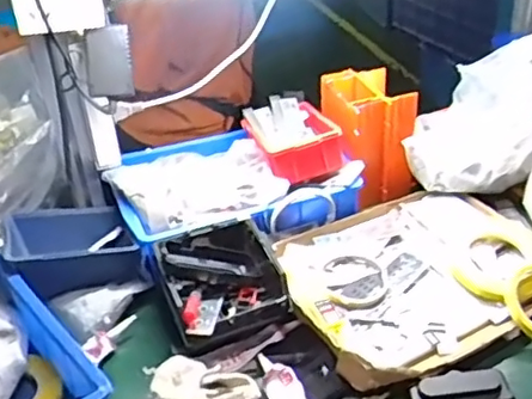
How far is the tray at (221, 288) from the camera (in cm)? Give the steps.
Edges: (200, 232), (241, 338)
Actual size ~ 12.5 cm
Size in pixels = sqrt((241 - 200)**2 + (338 - 232)**2) = 114 px
Focal length ~ 680 px
Depth = focal length * actual size / size in pixels = 680 * 12.5 / 114 = 74.6 cm
